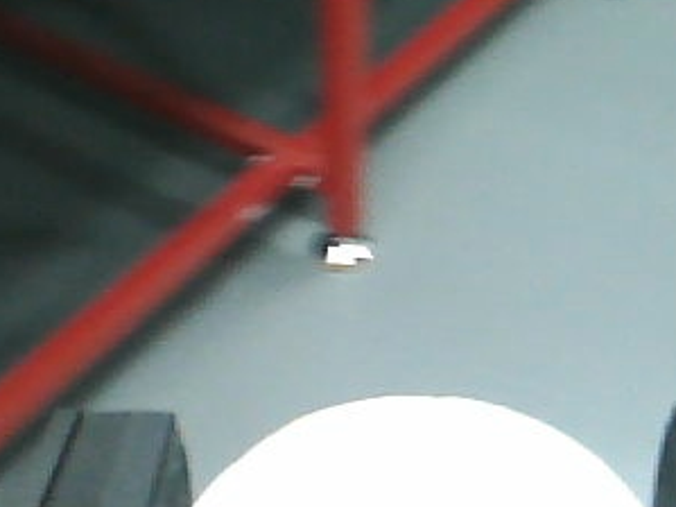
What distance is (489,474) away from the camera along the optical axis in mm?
119

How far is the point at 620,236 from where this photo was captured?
162.8 centimetres

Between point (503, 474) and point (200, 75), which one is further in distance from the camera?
point (200, 75)

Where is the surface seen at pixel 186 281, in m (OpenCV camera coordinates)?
(-0.209, 0.038, 1.584)

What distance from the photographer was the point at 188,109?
5.517ft

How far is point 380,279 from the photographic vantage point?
157.9 centimetres

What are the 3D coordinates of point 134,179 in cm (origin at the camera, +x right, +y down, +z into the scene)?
(-30.4, -11.1, 170.6)

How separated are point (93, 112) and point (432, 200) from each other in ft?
1.861

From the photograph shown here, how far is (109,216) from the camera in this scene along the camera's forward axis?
5.430 feet

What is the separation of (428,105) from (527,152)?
7.71 inches

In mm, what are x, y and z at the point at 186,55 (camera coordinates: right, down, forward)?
(-262, -344, 1950)

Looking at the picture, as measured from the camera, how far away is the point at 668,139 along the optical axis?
1777 millimetres

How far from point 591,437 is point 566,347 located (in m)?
0.144

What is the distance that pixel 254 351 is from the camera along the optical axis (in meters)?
1.497

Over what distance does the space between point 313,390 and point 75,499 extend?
1337 mm

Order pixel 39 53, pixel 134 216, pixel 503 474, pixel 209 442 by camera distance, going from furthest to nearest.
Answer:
pixel 39 53 > pixel 134 216 > pixel 209 442 > pixel 503 474

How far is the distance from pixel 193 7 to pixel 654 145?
872 mm

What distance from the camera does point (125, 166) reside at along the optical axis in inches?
67.97

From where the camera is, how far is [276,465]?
0.400 ft

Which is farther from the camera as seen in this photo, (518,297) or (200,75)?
(200,75)

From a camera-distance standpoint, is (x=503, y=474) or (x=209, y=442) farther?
(x=209, y=442)

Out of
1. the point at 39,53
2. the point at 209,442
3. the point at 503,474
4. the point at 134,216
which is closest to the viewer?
the point at 503,474

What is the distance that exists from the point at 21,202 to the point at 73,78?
0.295 m
